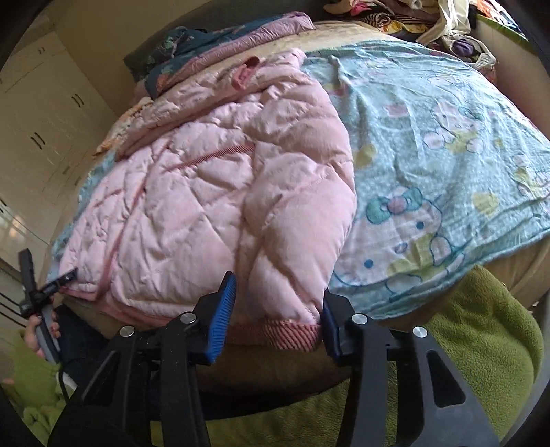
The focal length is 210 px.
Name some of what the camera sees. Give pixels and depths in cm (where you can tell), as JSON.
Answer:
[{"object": "ribbed cuff", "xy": [292, 331], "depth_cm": 8.4}, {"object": "pink quilted jacket", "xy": [171, 206], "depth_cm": 19.2}, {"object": "green blanket", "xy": [463, 344]}, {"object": "light blue cartoon-cat sheet", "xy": [447, 154], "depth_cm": 14.7}]

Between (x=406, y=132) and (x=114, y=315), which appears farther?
(x=114, y=315)

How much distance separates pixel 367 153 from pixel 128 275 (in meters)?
0.271

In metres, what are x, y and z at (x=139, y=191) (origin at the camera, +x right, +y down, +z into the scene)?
(-0.188, -0.048, 0.251)

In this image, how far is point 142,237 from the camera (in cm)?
18.9

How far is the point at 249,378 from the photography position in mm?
138

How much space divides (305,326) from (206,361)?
4.4cm

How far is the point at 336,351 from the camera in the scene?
6.2 centimetres

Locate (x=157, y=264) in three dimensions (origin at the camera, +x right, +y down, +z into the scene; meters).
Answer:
(-0.106, 0.035, 0.170)

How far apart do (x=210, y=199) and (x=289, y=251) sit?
110 millimetres

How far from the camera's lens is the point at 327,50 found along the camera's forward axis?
1.287 feet

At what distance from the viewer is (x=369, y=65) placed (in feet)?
0.990

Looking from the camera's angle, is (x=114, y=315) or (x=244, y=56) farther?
(x=244, y=56)

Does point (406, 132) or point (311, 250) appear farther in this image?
point (406, 132)

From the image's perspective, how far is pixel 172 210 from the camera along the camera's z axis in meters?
0.189

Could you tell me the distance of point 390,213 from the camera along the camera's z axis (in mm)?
147

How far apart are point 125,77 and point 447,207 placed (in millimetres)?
2993

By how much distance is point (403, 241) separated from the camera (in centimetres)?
13.2
